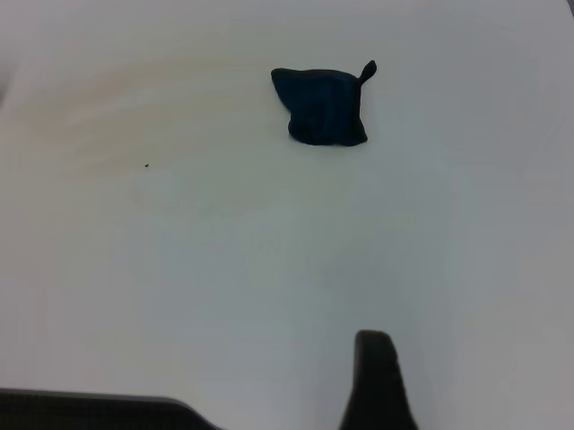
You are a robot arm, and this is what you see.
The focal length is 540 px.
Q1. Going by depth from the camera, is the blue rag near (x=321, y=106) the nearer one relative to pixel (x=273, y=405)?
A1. no

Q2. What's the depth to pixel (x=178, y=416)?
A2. 45.0 centimetres

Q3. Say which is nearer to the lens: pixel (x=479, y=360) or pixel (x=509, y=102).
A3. pixel (x=479, y=360)

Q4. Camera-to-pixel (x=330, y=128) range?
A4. 61.2 centimetres

